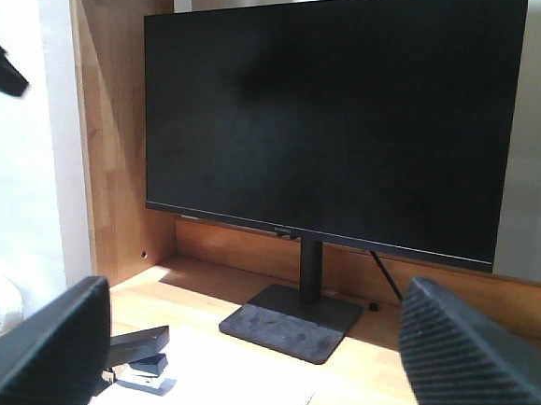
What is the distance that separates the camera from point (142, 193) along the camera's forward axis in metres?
0.862

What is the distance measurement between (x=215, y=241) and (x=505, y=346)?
868 millimetres

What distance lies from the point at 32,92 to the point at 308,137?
1.430 feet

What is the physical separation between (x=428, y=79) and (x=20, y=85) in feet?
1.572

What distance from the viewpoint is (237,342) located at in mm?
659

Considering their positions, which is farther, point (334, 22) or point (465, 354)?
point (334, 22)

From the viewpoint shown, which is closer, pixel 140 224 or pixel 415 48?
pixel 415 48

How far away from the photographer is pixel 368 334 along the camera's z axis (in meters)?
0.692

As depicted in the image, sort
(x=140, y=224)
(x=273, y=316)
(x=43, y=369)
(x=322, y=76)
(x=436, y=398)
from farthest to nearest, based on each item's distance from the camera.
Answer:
1. (x=140, y=224)
2. (x=273, y=316)
3. (x=322, y=76)
4. (x=436, y=398)
5. (x=43, y=369)

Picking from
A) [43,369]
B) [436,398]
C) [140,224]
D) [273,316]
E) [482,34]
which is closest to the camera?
[43,369]

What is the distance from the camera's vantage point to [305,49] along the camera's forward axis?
626 mm

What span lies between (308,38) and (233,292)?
44.6 cm

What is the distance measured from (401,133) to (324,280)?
0.345 m

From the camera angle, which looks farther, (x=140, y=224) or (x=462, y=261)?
(x=140, y=224)

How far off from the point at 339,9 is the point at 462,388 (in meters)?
0.578

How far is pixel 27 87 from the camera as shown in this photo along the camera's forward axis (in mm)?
545

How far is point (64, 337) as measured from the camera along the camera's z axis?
0.300 ft

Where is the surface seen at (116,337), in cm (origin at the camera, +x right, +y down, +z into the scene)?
(-18.9, 16.5, 56.5)

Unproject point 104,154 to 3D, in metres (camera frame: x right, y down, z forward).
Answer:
(-0.282, -0.082, 0.774)

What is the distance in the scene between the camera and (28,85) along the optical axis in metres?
0.546

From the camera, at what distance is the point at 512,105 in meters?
0.522

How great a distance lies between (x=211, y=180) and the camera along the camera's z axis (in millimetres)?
746

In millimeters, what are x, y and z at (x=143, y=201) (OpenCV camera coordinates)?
(-240, -3, 865)
